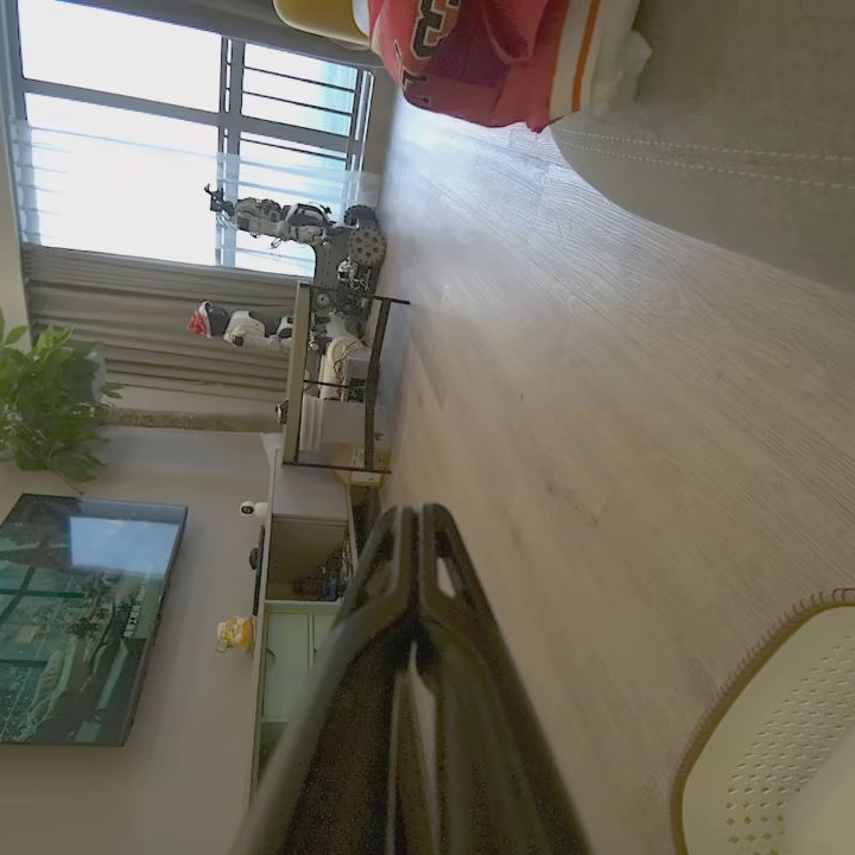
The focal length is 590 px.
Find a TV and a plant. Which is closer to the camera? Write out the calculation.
TV: pixel (29, 663), depth ~ 231.0 cm
Plant: pixel (35, 405), depth ~ 342.2 cm
Compare the depths: 231.0 < 342.2
Answer: TV
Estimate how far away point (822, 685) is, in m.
0.389
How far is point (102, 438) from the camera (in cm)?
353.5
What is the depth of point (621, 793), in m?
0.804
